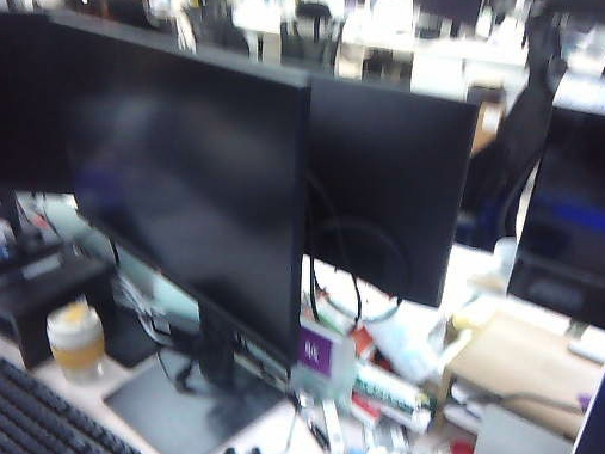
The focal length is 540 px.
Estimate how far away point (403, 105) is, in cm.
74.9
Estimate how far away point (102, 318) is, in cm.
109.6
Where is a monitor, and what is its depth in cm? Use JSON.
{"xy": [389, 148], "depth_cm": 78.2}
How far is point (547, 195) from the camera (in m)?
0.738
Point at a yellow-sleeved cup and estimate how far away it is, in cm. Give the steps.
Position in the image: (74, 327)
Edge pixels: (69, 305), (86, 381)
Apparent span = sqrt((86 - 69)^2 + (381 - 305)^2) = 78 px
True span: about 13.6 cm
Distance from the camera = focal length * true span / apparent span = 540 * 13.6 / 78 = 94.2 cm
